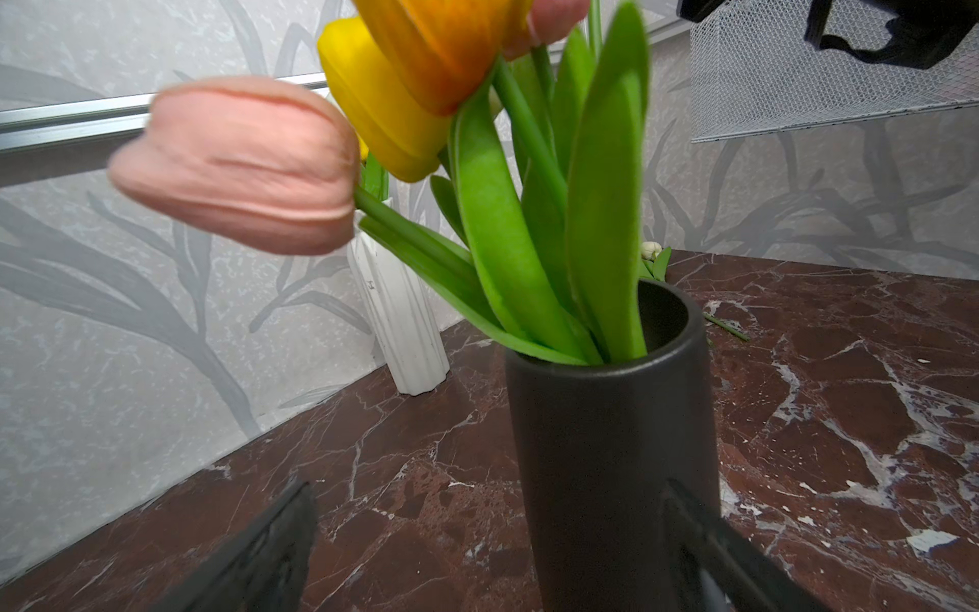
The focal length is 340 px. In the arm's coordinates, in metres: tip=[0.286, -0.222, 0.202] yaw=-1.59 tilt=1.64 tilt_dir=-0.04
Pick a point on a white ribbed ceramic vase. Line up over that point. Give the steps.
White ribbed ceramic vase: pixel (398, 317)
Going straight down, the gripper lands: below the picture
Gap right in the picture ~ -0.127 m
Gap up in the picture ~ 0.328 m
Picture right, in the arm's axes = (cos(yaw), sin(yaw)) = (cos(-1.59), sin(-1.59)) = (-0.019, -1.000)
Picture up, in the arm's axes = (-sin(yaw), cos(yaw)) = (1.000, -0.019)
Move = gap right * picture right + gap up * picture up = -0.127 * (-0.019, -1.000) + 0.328 * (1.000, -0.019) = (0.330, 0.121) m
Target = tip + move = (0.286, -0.222) + (0.330, 0.121) = (0.616, -0.101) m
Length of the move = sqrt(0.330**2 + 0.121**2) = 0.351 m
Lined up before moving (within 0.02 m)? 0.351 >= 0.02, so no
